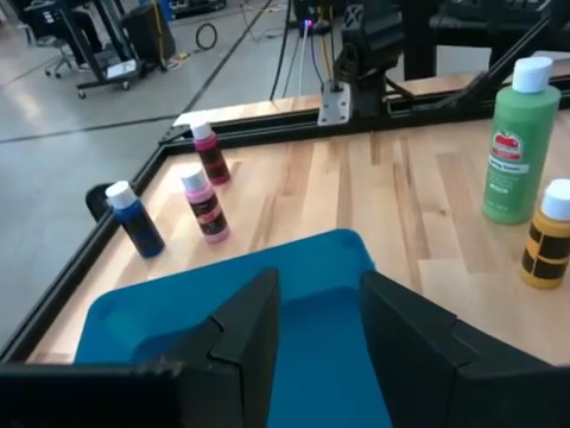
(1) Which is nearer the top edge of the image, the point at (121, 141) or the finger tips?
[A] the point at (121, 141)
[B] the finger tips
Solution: A
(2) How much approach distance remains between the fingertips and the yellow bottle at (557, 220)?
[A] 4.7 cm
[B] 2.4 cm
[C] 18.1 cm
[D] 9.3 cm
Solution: C
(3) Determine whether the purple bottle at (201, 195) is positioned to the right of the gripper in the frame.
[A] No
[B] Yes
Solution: A
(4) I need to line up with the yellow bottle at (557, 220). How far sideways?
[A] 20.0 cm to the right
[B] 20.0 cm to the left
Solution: A
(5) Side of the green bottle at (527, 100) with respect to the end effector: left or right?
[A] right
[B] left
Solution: A
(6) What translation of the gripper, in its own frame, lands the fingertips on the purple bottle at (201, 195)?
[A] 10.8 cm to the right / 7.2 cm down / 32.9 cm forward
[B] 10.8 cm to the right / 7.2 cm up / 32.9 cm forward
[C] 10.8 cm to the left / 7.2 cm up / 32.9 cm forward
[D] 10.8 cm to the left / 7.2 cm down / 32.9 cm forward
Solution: D
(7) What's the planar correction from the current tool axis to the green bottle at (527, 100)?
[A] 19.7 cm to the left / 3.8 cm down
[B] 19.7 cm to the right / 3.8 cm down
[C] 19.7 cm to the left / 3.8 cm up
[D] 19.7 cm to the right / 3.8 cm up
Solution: D
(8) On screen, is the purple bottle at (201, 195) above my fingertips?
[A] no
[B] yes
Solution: B
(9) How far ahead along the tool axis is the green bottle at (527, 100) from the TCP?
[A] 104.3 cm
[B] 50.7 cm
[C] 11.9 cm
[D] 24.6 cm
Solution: D
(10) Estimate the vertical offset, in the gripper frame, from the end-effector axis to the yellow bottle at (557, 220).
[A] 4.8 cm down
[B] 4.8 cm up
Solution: A
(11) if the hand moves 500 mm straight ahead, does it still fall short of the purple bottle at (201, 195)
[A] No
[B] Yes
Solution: A
